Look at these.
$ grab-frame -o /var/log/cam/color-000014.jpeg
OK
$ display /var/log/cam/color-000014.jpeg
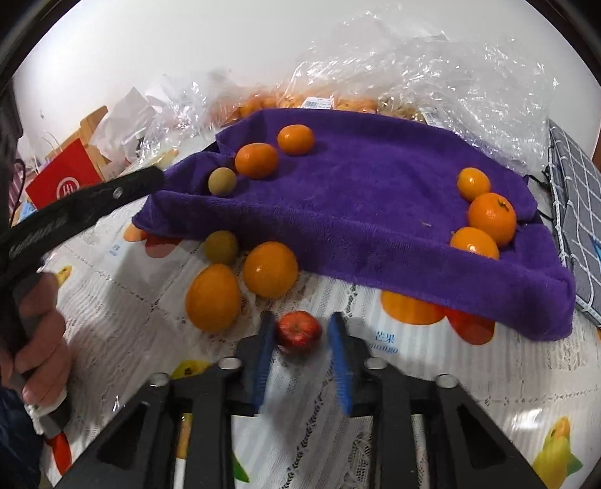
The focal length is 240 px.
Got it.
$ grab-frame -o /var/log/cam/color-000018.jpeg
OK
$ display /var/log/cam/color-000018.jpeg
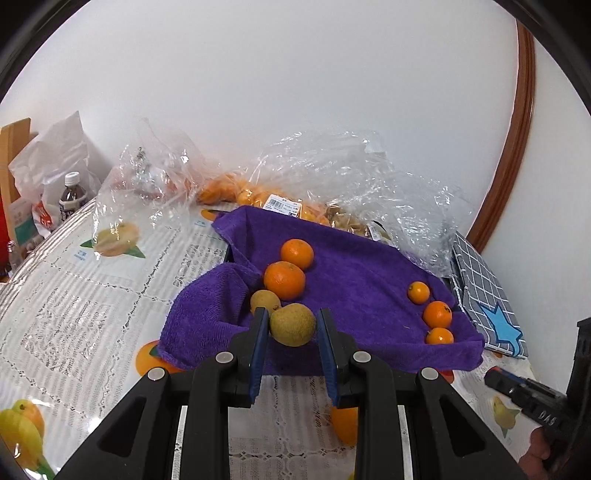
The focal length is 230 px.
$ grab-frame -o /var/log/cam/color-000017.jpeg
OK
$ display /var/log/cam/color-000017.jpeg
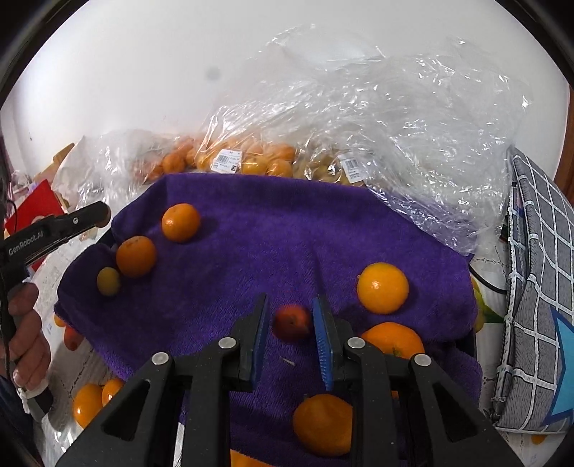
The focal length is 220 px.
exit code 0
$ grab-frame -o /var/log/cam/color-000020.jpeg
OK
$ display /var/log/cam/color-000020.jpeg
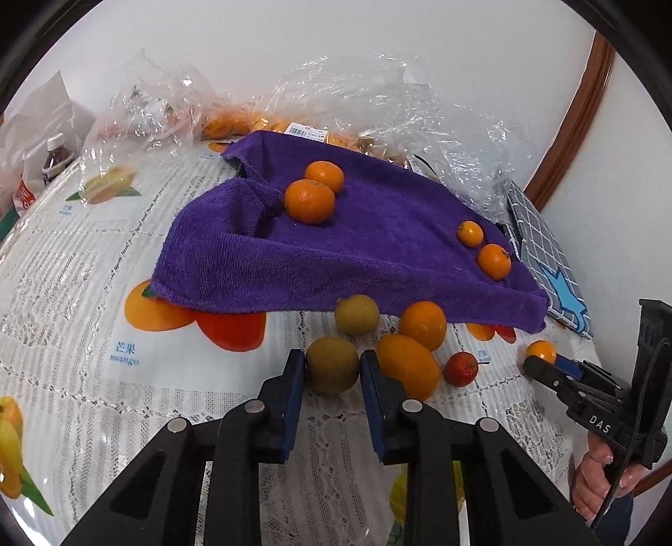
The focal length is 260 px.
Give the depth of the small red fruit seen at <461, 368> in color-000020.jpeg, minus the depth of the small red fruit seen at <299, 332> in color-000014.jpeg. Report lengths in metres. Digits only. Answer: 0.038
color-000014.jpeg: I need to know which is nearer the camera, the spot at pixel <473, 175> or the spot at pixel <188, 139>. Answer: spot at pixel <473, 175>
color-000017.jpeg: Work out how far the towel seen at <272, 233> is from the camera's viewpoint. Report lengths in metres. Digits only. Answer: 0.202
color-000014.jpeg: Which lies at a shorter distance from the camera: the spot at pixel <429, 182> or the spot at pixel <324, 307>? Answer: spot at pixel <324, 307>
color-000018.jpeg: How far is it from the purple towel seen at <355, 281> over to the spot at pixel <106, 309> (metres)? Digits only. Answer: 0.290
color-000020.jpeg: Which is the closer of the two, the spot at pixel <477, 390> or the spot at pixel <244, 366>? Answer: spot at pixel <244, 366>
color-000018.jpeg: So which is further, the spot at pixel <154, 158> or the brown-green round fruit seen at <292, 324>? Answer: spot at pixel <154, 158>
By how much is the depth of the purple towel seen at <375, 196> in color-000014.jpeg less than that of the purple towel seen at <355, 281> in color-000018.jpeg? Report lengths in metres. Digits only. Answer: 0.110
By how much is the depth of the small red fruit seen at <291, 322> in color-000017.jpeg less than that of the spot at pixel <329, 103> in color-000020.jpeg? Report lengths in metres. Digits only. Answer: 0.199
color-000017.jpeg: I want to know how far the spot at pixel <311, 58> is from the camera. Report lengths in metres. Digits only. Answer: 0.234
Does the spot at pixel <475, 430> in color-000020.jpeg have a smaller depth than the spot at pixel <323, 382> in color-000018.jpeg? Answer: Yes.
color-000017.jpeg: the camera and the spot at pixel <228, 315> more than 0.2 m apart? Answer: No.
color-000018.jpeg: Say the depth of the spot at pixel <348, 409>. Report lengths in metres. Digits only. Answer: 0.123
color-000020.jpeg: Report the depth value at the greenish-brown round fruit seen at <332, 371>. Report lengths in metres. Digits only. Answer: 0.112
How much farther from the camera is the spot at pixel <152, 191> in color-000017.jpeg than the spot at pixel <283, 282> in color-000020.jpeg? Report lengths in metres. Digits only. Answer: 0.091
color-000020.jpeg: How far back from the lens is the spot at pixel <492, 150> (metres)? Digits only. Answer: 0.286
